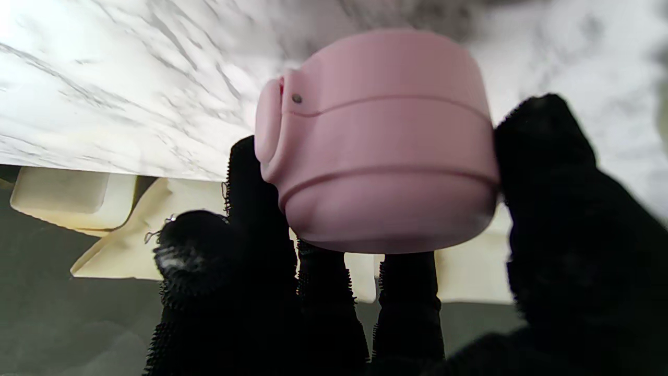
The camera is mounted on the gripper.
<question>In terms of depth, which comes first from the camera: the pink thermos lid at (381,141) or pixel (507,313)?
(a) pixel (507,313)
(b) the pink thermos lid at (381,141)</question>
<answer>(b) the pink thermos lid at (381,141)</answer>
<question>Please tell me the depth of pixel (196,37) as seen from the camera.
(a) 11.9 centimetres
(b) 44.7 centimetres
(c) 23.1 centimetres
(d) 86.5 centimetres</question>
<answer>(a) 11.9 centimetres</answer>
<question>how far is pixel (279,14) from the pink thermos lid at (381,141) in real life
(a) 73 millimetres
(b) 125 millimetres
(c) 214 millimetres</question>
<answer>(a) 73 millimetres</answer>
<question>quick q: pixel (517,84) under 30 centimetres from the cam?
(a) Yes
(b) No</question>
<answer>(a) Yes</answer>
